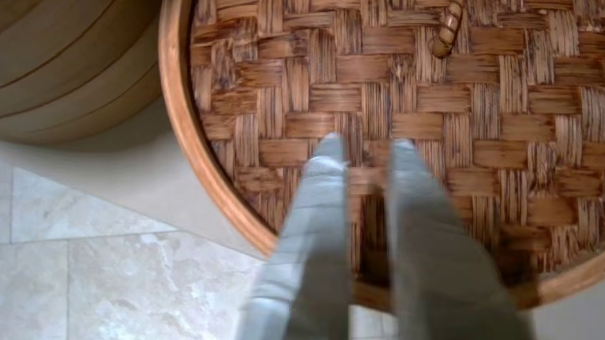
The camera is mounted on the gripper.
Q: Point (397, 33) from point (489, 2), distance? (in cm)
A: 5
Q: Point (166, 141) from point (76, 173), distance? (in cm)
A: 7
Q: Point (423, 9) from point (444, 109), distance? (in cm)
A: 5
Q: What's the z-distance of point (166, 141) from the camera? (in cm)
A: 32
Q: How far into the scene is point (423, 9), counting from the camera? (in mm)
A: 197
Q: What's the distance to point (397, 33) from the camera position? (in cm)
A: 20
